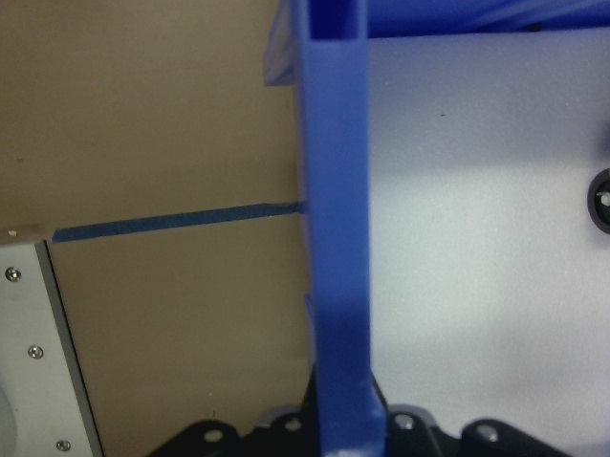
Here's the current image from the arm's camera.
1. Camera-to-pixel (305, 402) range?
5.0 inches
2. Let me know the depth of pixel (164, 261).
12.9 inches
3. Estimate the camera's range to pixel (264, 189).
12.6 inches
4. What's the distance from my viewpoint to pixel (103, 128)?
12.0 inches
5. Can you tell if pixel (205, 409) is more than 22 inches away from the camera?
no
